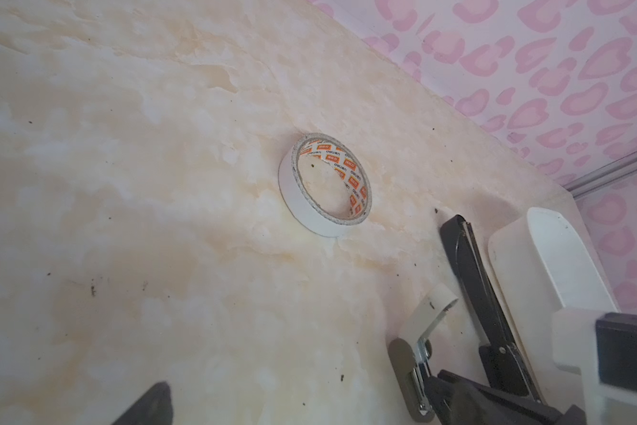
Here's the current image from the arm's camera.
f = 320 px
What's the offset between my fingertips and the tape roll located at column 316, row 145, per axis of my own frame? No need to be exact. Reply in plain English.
11 mm right, 6 mm up and 247 mm forward, relative to the hand.
